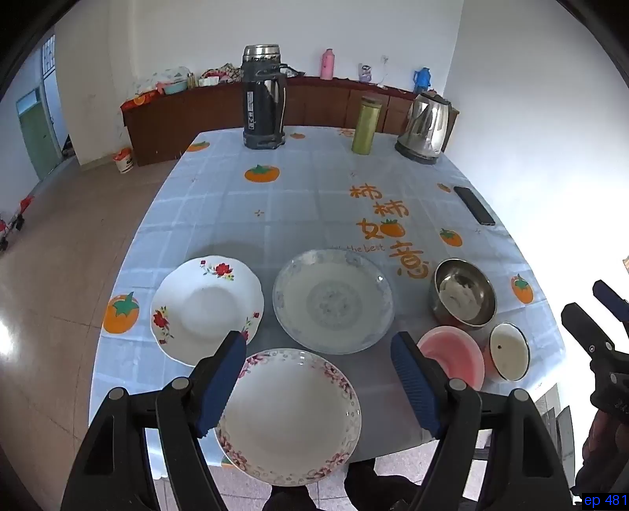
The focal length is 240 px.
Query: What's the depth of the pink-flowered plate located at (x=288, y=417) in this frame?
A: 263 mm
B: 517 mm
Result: A
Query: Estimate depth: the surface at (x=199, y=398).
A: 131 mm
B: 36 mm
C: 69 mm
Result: C
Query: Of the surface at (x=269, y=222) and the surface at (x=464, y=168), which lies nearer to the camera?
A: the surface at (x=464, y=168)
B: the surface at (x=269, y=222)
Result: B
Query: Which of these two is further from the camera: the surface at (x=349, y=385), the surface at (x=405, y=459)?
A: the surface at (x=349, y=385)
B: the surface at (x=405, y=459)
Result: B
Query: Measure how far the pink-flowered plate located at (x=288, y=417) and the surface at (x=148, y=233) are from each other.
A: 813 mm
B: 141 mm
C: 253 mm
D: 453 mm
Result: D
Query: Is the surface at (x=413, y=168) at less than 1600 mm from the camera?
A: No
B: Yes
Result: B
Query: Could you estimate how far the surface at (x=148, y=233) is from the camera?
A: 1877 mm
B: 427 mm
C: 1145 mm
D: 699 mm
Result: B
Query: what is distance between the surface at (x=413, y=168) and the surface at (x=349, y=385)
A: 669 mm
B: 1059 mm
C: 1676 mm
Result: A
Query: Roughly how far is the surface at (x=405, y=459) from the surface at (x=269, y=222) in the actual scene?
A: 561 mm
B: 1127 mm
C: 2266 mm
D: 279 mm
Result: B
